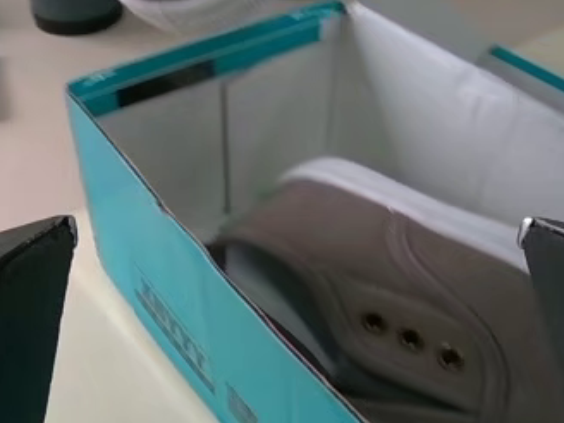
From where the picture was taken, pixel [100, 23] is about 458 mm away.
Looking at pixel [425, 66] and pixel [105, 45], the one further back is pixel [105, 45].
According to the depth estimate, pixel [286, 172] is 325 mm from the camera.
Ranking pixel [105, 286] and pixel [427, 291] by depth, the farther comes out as pixel [105, 286].
